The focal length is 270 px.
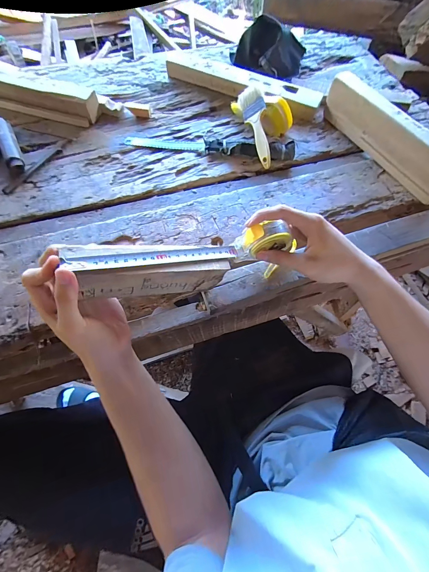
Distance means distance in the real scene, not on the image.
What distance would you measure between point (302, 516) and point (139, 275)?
0.283 meters

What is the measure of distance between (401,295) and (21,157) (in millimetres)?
624

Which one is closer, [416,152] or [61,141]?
[416,152]

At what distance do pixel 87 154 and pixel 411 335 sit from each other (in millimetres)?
594

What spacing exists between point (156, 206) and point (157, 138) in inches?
6.76

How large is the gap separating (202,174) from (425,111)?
0.540 meters

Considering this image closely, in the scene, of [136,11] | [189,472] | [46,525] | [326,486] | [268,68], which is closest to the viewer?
[326,486]

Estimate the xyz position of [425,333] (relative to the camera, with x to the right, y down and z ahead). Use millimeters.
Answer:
(243, 55, 316)

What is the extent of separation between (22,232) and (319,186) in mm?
506

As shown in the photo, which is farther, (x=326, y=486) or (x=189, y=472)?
(x=189, y=472)

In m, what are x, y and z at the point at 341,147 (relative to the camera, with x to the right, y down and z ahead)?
(0.252, -0.275, 0.546)

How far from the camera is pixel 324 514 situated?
9.86 inches

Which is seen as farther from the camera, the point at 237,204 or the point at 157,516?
the point at 237,204

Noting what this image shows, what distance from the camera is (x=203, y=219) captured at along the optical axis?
0.455m

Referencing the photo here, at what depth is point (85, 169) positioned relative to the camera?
0.496 m

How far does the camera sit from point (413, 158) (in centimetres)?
45.5

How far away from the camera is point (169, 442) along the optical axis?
0.324m

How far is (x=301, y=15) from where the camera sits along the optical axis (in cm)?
131.9

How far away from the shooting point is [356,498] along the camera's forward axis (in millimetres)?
251

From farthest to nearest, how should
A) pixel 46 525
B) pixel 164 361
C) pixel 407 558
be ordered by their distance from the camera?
pixel 164 361 → pixel 46 525 → pixel 407 558

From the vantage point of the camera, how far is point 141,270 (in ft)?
0.977

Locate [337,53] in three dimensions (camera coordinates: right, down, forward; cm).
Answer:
(32.0, -60.6, 71.4)

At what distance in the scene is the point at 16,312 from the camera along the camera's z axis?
1.217 ft
